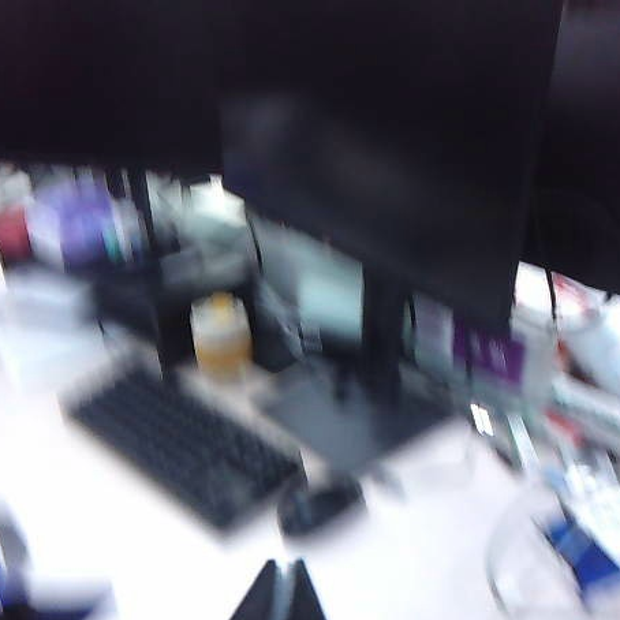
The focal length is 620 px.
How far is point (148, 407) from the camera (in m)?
0.87
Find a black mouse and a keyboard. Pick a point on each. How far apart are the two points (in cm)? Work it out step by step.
Black mouse: at (307, 505), depth ~ 71.0 cm
Keyboard: at (206, 458), depth ~ 78.1 cm
Difference across the image ~ 13.7 cm
Depth difference = 78.1 - 71.0 = 7.1 cm
Distance = sqrt(difference across the image**2 + depth difference**2) = sqrt(13.7**2 + 7.1**2) = 15.4 cm
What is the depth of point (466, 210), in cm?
58.3
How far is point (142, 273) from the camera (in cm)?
103.3
